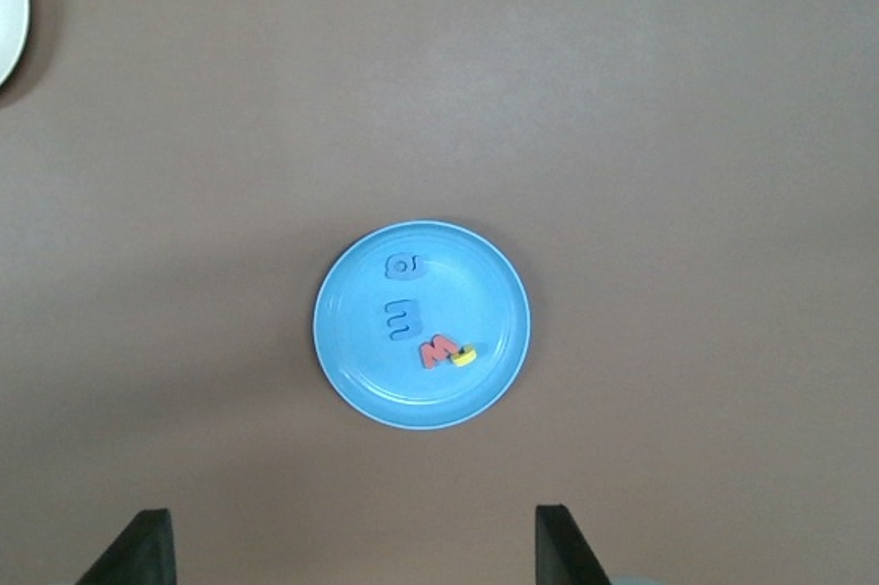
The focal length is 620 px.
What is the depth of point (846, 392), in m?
0.600
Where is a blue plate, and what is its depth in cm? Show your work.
Position in the image: (422, 313)
Endpoints: (314, 325), (529, 325)
Apparent size = 529 - 314 = 215 px
Real size ≈ 19.7 cm
Depth = focal length · real size / apparent size = 620 · 19.7 / 215 = 56.8 cm
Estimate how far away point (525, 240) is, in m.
0.568
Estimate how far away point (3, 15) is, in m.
0.515
